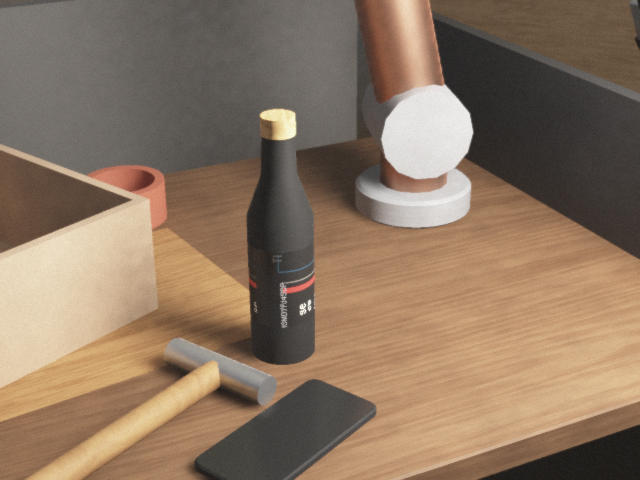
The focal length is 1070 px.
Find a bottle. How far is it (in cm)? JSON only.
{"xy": [280, 250], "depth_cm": 93.2}
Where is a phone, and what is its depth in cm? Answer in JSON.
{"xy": [287, 435], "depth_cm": 87.0}
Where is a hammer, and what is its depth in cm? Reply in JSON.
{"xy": [162, 408], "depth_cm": 88.2}
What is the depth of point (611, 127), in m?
1.170
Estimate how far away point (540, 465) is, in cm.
143.4
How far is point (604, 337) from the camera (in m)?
1.022
